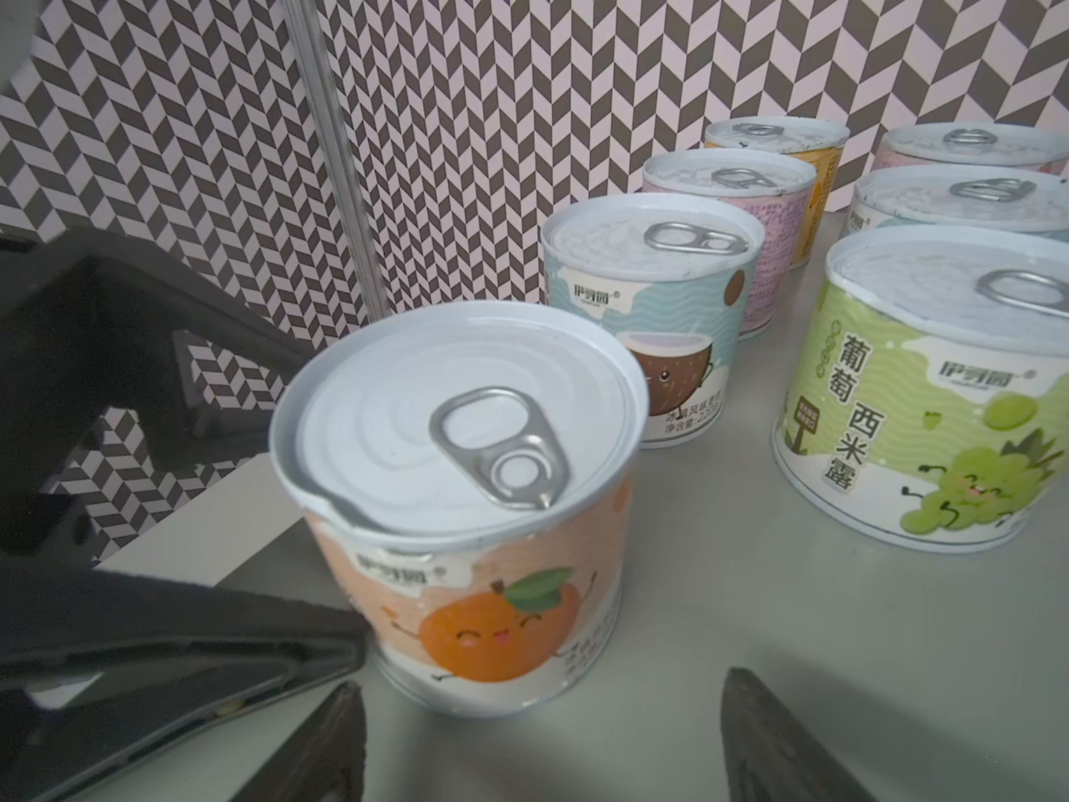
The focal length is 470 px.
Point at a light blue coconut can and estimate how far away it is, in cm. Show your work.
Position in the image: (650, 257)
Edge pixels: (549, 292), (737, 337)
Apparent size = sqrt((737 - 549)**2 + (337 - 292)**2) = 193 px
Physical size ~ 6.6 cm
Distance = focal length * physical size / apparent size = 470 * 6.6 / 193 = 16.1 cm
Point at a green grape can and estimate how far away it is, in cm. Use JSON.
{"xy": [977, 351], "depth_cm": 10.5}
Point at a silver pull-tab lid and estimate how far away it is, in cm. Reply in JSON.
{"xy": [501, 464], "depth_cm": 8.1}
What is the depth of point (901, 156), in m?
0.21
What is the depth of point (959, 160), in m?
0.20
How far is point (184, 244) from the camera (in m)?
0.58
